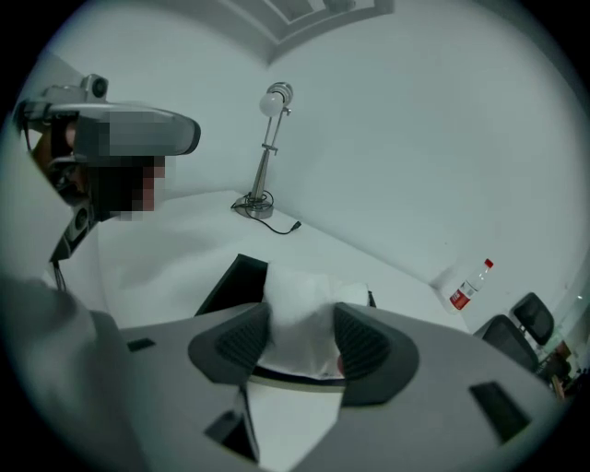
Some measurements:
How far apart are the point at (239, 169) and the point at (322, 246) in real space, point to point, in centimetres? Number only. 58.6
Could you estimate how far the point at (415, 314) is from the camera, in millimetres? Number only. 283
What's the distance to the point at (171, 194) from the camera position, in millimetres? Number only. 442
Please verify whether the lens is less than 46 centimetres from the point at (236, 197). no
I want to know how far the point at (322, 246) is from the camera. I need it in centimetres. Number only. 45.0
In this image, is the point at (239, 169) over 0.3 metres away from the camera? yes
